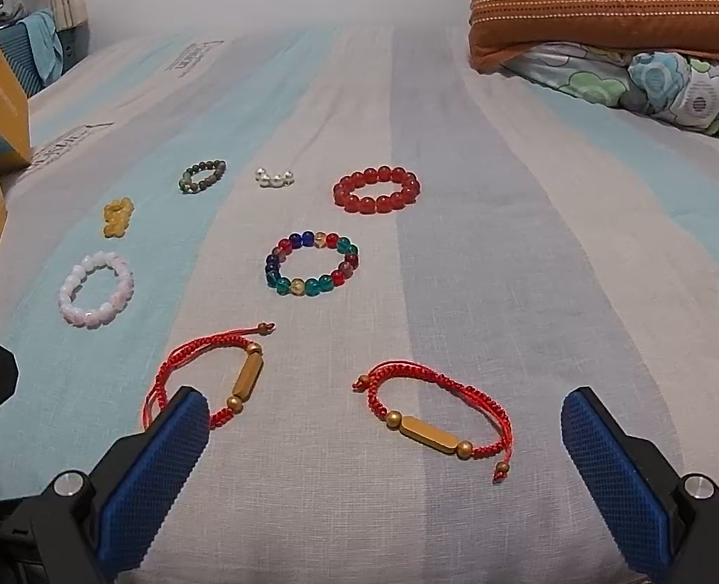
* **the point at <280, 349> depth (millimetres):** 248
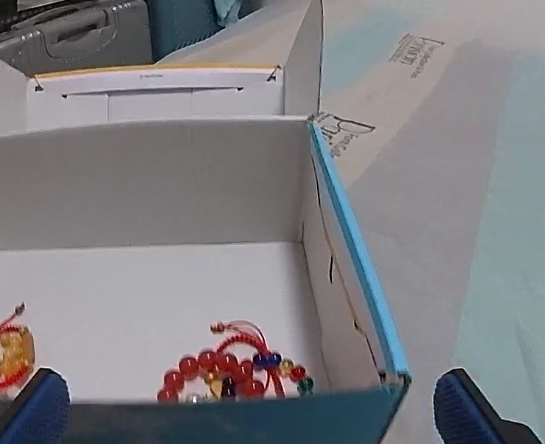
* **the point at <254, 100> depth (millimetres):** 570
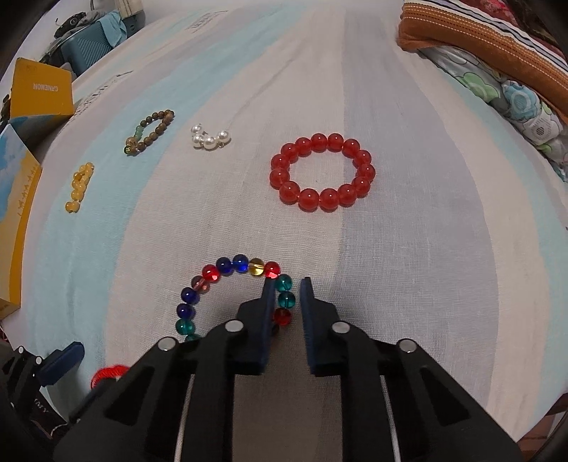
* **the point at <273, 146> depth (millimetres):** 166
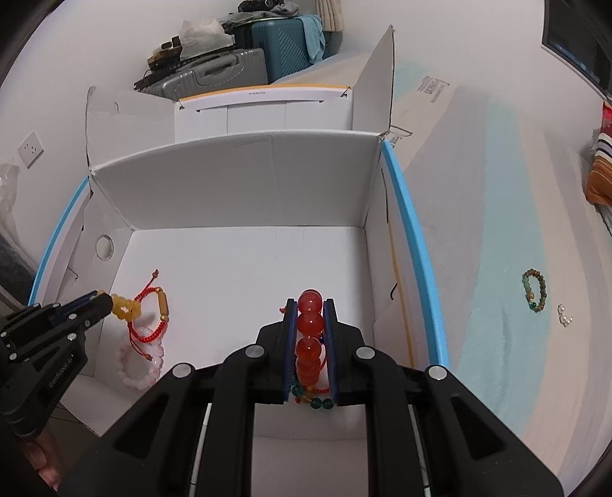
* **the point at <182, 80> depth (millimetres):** 470
